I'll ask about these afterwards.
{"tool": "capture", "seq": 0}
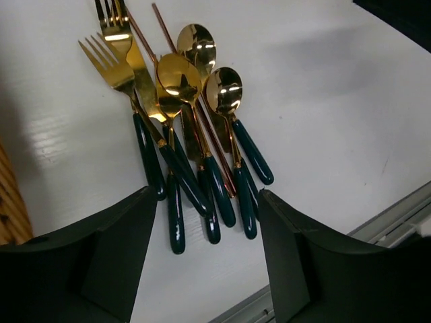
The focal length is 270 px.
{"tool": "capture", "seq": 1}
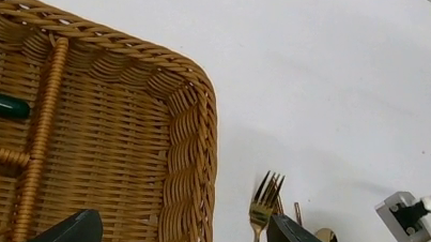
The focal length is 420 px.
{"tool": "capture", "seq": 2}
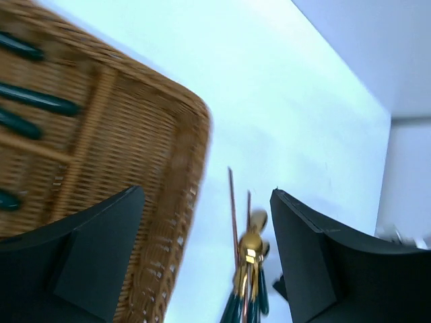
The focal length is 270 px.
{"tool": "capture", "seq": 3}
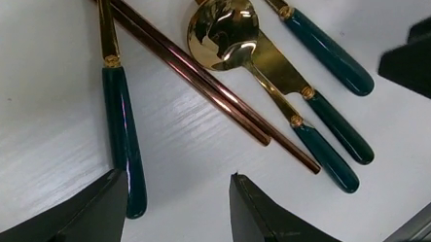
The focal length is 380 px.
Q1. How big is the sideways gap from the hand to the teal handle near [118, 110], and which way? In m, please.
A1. 0.029 meters to the left

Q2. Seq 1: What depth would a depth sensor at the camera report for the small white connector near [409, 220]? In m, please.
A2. 0.299 meters

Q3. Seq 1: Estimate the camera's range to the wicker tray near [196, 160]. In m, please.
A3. 0.320 meters

